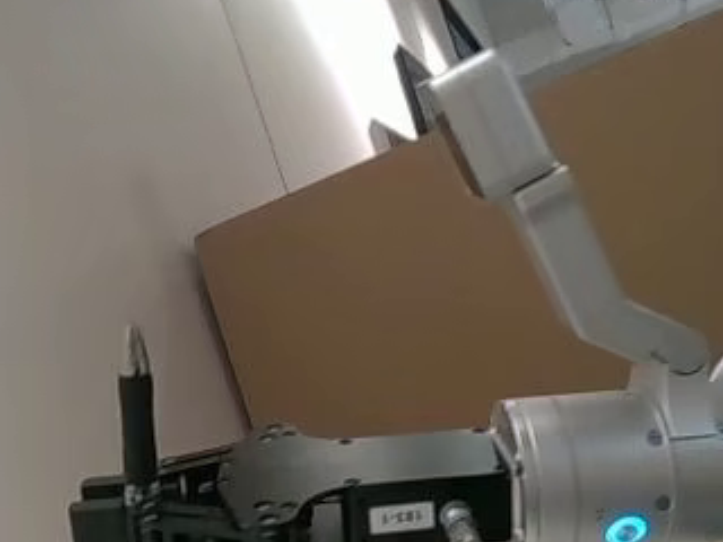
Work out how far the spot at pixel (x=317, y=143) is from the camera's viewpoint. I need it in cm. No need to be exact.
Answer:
Maybe 171 cm.
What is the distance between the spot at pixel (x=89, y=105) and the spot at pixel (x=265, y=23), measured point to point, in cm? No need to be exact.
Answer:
About 72 cm.
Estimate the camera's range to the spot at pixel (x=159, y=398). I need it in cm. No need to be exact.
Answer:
It's about 94 cm away.
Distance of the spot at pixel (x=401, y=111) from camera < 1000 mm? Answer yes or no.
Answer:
no
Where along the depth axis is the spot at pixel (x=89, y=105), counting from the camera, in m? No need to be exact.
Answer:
Close to 1.01 m.
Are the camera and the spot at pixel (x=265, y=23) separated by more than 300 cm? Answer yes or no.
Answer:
no
